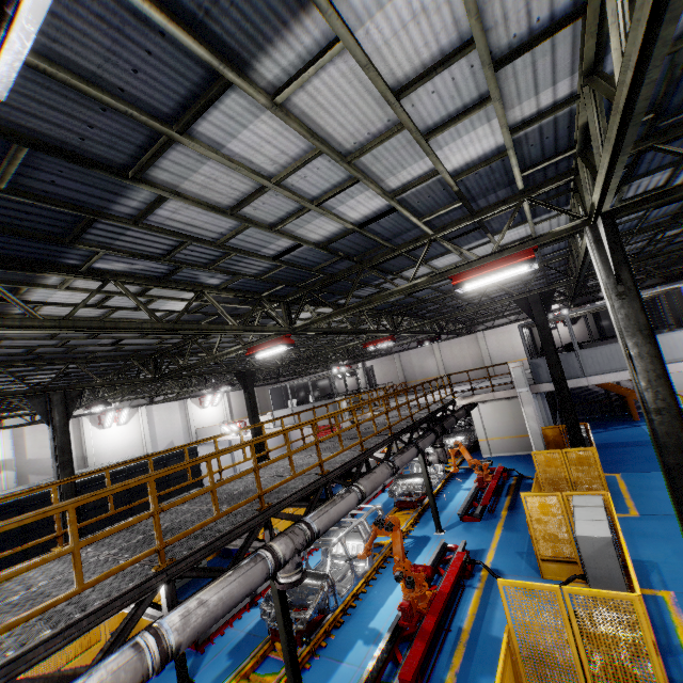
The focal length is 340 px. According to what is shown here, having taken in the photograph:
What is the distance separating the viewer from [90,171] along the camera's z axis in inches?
153

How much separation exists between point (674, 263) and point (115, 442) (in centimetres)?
4088

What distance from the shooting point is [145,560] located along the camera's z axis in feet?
17.6

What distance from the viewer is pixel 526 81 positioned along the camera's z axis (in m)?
4.01

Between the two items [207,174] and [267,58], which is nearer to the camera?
[267,58]

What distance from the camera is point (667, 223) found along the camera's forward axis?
11.2 meters

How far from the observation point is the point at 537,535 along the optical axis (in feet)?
30.3

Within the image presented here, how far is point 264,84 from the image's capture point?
130 inches

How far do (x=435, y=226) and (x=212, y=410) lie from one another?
30.9m

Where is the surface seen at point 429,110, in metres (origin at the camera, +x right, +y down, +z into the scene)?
(1.06, -2.79, 4.12)

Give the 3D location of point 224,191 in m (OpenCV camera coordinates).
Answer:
(-1.64, -2.10, 4.79)

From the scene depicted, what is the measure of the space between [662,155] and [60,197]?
1017cm

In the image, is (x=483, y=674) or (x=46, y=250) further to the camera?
(x=483, y=674)

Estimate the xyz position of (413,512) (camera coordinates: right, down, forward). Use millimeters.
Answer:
(3072, 7304, 14562)

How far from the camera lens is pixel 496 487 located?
14.7m

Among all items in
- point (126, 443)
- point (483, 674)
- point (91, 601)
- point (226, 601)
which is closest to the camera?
point (91, 601)

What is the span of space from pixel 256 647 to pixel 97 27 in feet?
38.8

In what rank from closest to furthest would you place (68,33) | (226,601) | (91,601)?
1. (68,33)
2. (91,601)
3. (226,601)

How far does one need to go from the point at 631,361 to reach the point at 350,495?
20.4 ft

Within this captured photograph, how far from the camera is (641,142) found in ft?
19.2

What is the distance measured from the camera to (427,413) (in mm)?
14797

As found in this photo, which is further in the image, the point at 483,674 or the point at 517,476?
the point at 517,476

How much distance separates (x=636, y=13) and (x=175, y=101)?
12.1 feet
